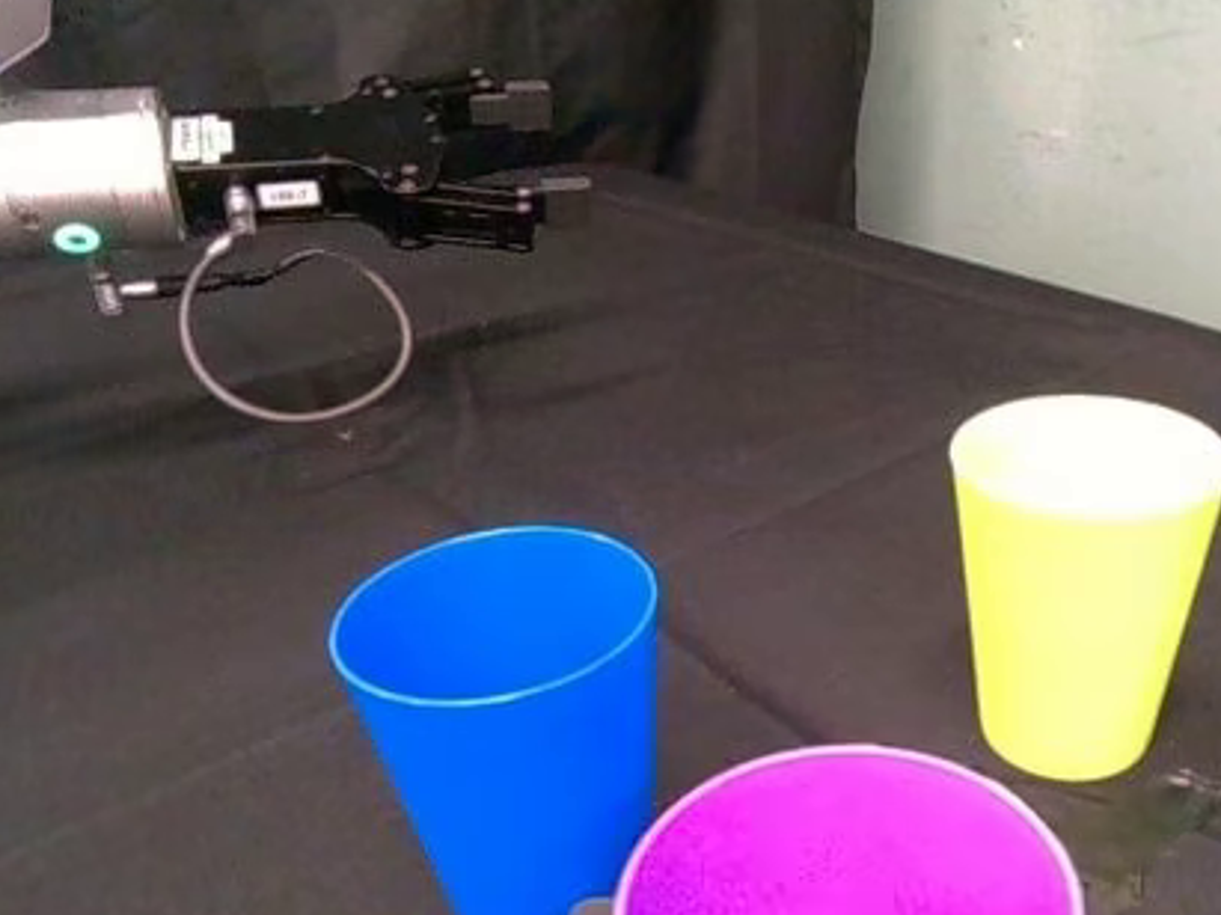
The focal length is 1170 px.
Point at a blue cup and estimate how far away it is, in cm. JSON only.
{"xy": [491, 655], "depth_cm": 26.5}
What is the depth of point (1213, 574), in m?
0.372
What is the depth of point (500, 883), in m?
0.233
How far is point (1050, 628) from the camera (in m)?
0.266
